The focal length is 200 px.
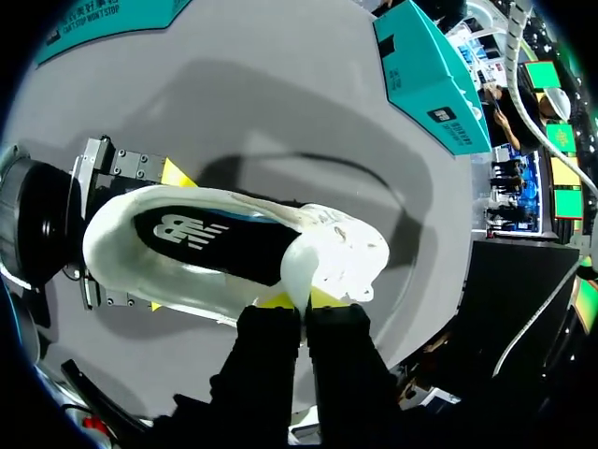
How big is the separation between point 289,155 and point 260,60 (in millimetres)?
141

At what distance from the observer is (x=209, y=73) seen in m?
0.169

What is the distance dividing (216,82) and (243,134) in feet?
0.251

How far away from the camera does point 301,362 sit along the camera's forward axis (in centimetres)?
23.7

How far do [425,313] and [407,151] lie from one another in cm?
41.7

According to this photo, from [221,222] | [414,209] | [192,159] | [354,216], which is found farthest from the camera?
[414,209]

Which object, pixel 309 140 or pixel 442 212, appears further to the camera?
pixel 442 212

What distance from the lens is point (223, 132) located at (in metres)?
0.185

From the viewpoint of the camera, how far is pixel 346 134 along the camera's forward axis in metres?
0.259

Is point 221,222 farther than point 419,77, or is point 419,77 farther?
point 419,77

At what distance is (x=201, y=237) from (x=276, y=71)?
0.219 m

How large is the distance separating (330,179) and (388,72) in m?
0.283

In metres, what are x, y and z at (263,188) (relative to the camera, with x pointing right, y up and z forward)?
(-0.043, 0.029, 0.208)

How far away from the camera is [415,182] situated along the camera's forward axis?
0.346 m

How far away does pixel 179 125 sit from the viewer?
6.37 inches

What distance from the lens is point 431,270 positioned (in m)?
0.399

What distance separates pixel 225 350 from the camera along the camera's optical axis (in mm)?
187

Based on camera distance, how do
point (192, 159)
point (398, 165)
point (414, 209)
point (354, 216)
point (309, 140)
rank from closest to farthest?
point (192, 159) → point (309, 140) → point (354, 216) → point (398, 165) → point (414, 209)

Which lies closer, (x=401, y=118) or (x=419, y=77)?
(x=419, y=77)

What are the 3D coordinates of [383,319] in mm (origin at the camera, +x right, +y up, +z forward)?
(152, -197, 316)

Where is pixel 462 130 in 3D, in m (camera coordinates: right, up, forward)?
(0.371, 0.199, 0.320)

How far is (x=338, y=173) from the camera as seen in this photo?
9.99 inches

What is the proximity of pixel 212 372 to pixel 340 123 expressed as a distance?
382 mm
